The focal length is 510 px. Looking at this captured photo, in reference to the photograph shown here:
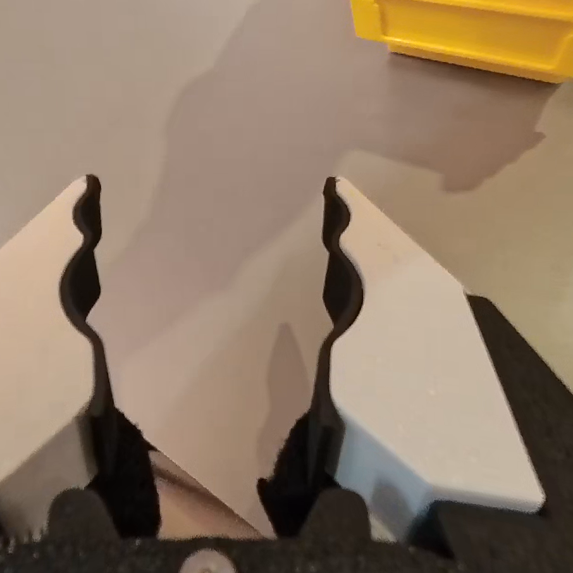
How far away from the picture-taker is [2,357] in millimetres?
75

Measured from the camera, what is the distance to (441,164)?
9.28 inches

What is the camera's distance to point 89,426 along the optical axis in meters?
0.069

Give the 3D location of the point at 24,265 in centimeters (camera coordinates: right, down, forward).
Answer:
(-5.1, -0.4, 9.2)

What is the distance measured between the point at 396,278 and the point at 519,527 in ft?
0.145

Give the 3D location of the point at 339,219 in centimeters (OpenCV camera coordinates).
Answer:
(1.1, -1.6, 12.1)

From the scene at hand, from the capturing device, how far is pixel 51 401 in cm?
7.0

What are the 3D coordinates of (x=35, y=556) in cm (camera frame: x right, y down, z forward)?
(-2.6, 2.7, 5.2)

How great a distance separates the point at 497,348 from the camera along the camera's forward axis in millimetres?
87

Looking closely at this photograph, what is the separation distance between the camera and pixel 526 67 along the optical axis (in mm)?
212

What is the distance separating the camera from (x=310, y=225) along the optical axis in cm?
23.5

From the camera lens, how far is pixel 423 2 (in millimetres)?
204

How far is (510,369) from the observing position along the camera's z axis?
8.4 centimetres
